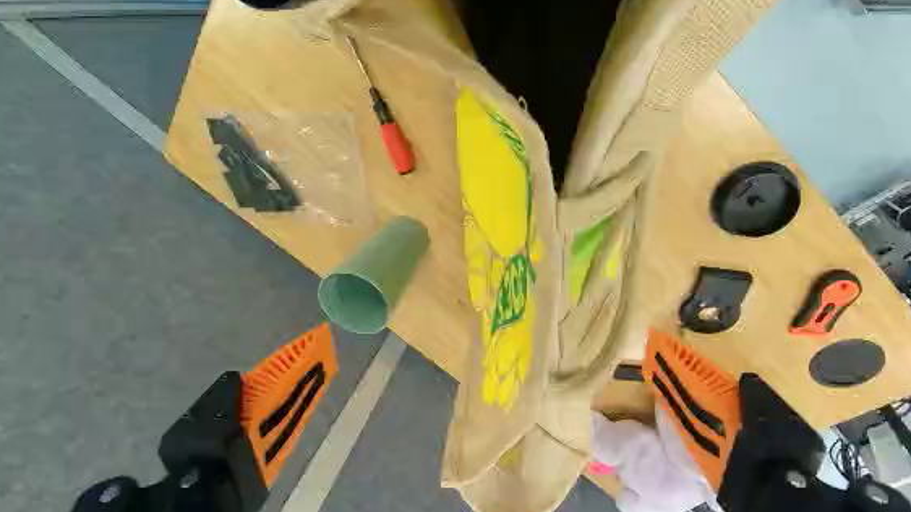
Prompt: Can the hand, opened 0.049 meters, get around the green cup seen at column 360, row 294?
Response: No

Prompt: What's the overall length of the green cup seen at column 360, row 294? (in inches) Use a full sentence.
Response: The physical length of the green cup seen at column 360, row 294 comes to roughly 6.7 inches.

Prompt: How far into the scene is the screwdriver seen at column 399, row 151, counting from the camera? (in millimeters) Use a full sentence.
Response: From where the picture was taken, the screwdriver seen at column 399, row 151 is about 506 millimeters away.

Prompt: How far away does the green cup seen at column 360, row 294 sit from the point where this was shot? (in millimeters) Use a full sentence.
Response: The green cup seen at column 360, row 294 is at a depth of 512 millimeters.

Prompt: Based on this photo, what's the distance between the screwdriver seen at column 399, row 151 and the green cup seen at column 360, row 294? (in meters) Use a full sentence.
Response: The direct distance between the screwdriver seen at column 399, row 151 and the green cup seen at column 360, row 294 works out to 0.195 meters.

